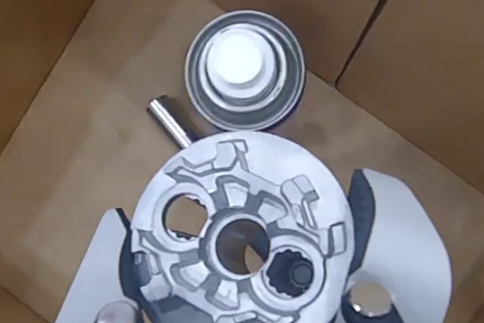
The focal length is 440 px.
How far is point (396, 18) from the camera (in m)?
0.137
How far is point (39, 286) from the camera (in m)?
0.271
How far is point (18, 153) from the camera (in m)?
0.266
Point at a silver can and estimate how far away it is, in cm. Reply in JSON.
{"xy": [246, 59], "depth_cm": 14.1}
